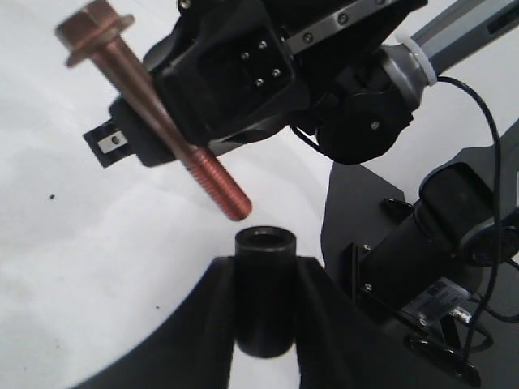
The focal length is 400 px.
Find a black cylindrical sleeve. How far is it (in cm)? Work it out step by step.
Position in the image: (263, 311)
Edges: (265, 226), (265, 358)
Size in pixels = 358 - 226 = 132 px
True size ~ 3.5 cm
Distance = focal length * true size / size in pixels = 400 * 3.5 / 132 = 10.6 cm
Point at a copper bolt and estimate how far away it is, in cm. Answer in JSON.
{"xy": [155, 108], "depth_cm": 12.9}
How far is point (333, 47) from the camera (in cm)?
18.8
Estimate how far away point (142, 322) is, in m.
0.270
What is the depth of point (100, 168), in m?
0.357
